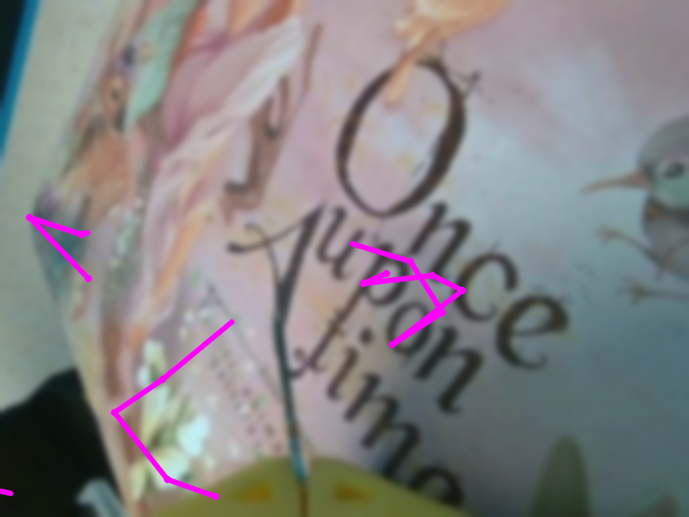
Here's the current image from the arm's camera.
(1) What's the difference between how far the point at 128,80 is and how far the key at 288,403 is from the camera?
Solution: 2.6 in
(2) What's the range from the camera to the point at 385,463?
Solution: 3.8 in
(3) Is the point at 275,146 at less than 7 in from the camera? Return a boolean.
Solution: true
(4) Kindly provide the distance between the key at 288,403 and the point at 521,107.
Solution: 2.5 in
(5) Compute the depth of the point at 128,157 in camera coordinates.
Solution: 6.9 in
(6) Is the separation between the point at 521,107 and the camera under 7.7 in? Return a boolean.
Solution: true
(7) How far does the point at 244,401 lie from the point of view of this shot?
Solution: 4.9 in
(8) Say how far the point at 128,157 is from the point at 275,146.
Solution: 2.6 in
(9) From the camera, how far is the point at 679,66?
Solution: 3.0 in
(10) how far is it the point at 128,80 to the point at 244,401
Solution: 4.2 in
